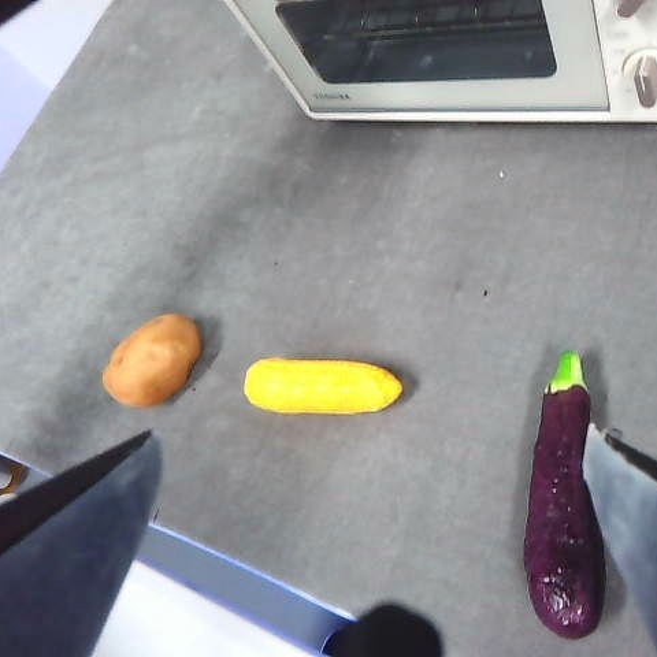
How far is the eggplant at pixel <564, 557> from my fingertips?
It measures 263 mm.
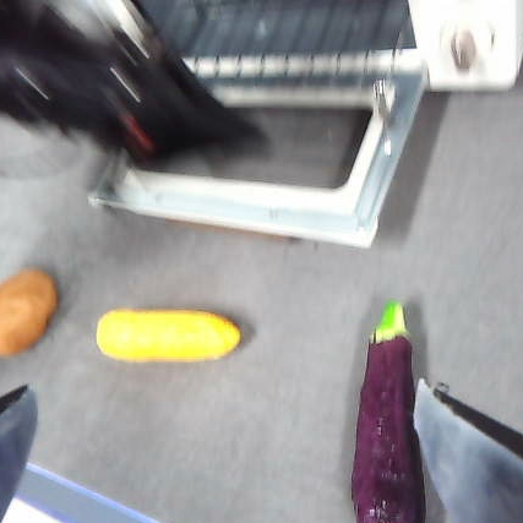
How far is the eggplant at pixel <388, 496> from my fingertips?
It measures 251 mm.
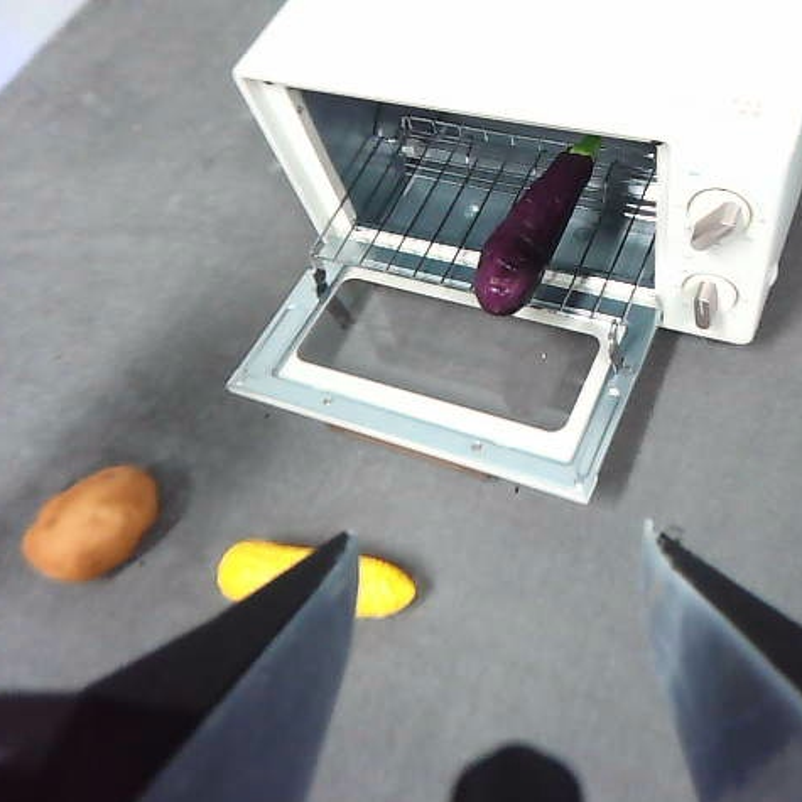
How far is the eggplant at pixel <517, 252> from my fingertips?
It measures 379 mm.
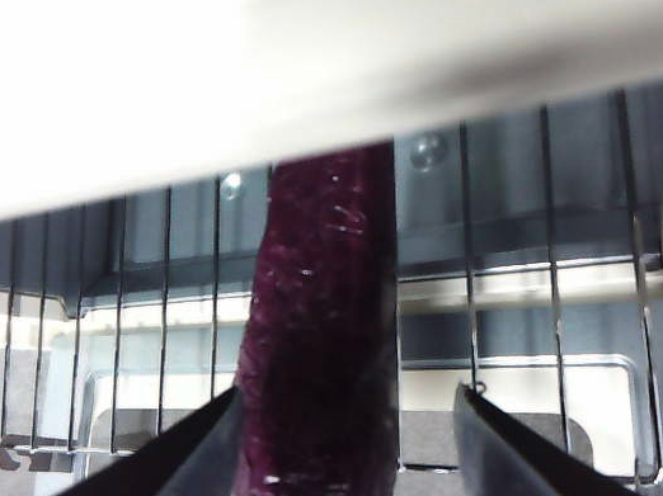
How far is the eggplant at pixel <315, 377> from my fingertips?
It measures 12 mm.
